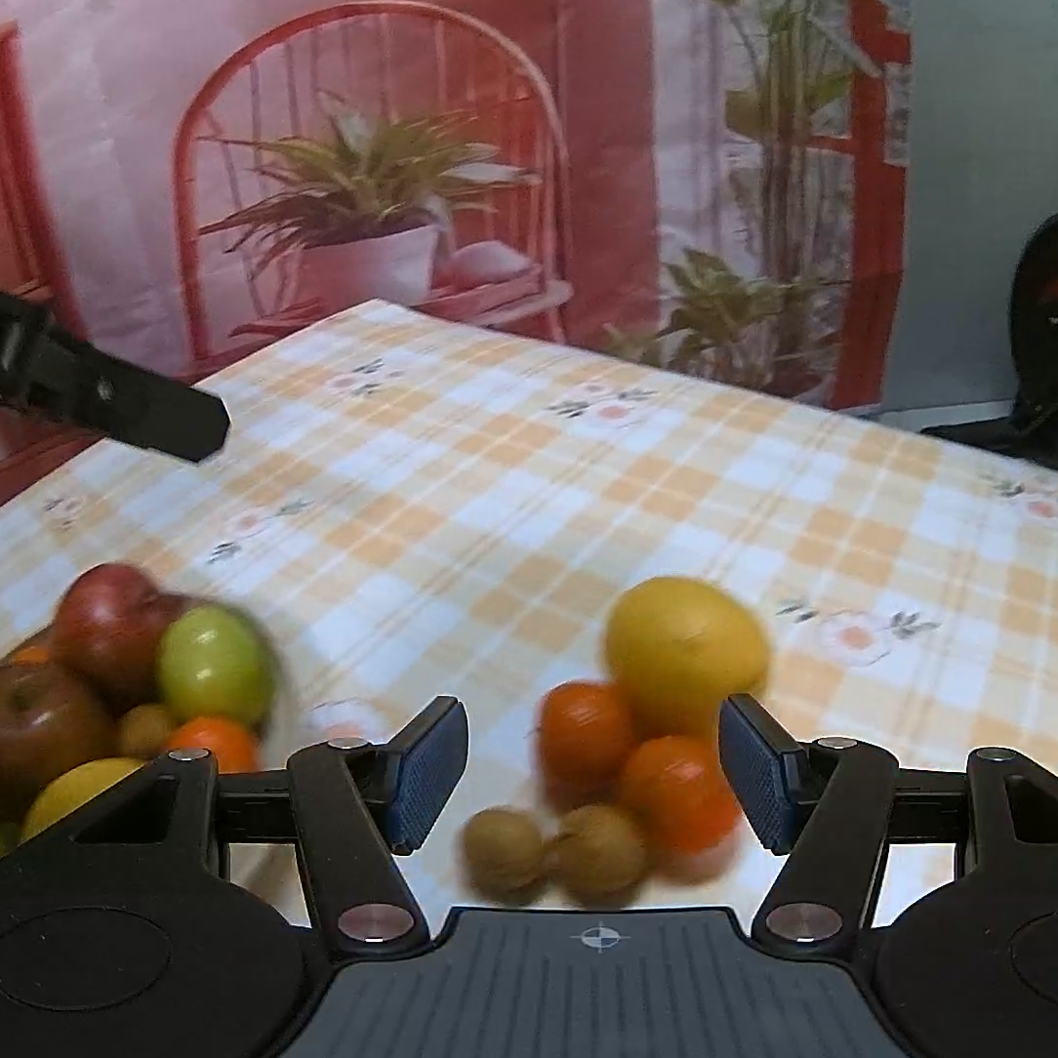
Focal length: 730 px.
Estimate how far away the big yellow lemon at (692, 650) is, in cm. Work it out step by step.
Actual size ≈ 4.9 cm
Edge pixels: (623, 691), (753, 616)
Size in pixels = √((753 - 623)² + (691 - 616)²) = 150 px
Depth = focal length × actual size / size in pixels = 730 × 4.9 / 150 = 23.8 cm
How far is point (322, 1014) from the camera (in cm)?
4.5
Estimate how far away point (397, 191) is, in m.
0.66
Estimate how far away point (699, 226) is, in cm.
80.5
